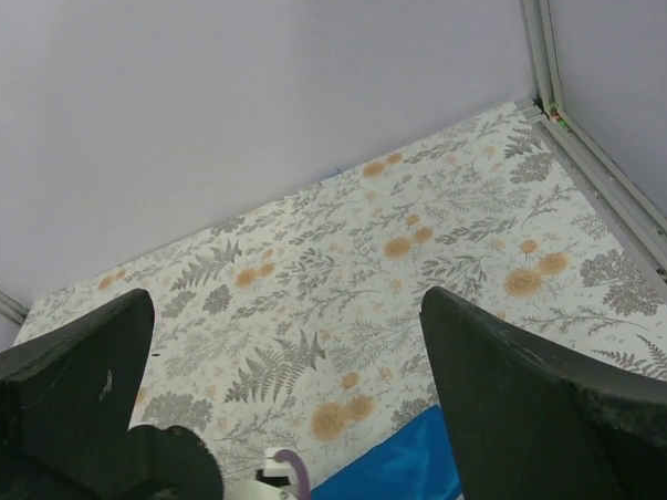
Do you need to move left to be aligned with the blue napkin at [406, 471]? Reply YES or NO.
NO
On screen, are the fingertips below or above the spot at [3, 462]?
above
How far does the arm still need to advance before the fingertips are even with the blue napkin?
~1.6 inches
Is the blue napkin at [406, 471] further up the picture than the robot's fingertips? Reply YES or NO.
NO
